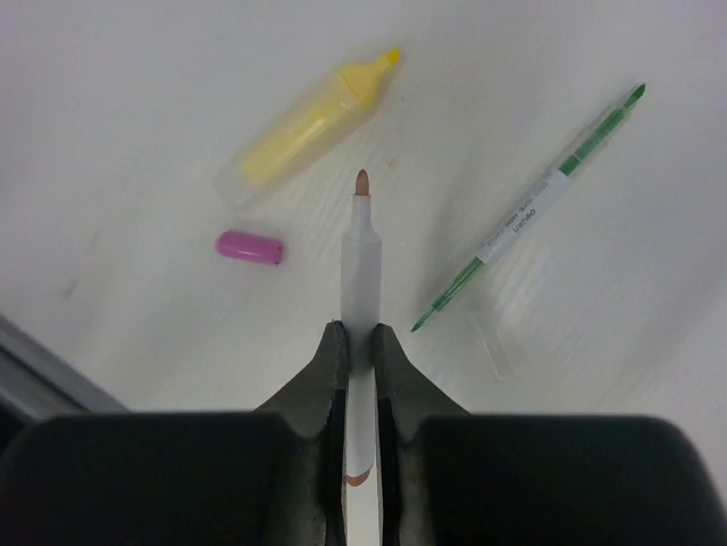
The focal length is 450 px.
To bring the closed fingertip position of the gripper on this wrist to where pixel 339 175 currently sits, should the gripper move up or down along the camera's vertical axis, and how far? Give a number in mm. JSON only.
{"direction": "up", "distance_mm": 67}

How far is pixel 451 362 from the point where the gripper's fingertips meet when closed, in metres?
0.076

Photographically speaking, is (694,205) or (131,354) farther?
(131,354)

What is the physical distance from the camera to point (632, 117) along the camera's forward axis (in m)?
0.180

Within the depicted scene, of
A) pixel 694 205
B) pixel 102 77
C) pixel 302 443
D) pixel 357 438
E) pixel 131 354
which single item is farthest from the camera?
pixel 131 354

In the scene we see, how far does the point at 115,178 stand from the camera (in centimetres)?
23.1

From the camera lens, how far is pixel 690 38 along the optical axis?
0.172 m

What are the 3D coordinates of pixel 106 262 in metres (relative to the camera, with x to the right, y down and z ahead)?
(-0.142, -0.009, 0.240)

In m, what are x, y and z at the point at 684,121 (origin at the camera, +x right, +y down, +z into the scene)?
(0.127, -0.063, 0.176)

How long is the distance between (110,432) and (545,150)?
193 millimetres

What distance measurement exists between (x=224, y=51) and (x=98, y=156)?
8.8 centimetres

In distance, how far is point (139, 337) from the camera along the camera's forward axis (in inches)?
9.56

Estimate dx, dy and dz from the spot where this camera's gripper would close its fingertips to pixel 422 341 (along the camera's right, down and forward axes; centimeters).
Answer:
(2.7, 1.1, 6.2)

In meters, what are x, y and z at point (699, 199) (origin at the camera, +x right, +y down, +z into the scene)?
(0.135, -0.032, 0.179)

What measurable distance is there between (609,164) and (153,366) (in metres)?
0.246

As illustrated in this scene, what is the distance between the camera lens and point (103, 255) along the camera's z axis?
240 mm

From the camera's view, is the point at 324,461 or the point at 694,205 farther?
the point at 694,205

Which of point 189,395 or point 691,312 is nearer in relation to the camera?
point 691,312

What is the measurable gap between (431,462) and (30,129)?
0.288 m

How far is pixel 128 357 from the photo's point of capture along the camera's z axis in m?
0.246

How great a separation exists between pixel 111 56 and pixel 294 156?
0.113 meters

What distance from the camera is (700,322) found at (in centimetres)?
18.6

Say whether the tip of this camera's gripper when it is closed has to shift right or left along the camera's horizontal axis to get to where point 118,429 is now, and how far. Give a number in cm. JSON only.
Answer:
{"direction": "left", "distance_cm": 1.7}

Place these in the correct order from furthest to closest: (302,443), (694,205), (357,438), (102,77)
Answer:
(102,77) → (694,205) → (357,438) → (302,443)

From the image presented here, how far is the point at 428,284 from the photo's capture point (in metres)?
0.206

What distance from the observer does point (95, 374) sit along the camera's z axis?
25.3 centimetres

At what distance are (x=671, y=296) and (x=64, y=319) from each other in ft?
1.017
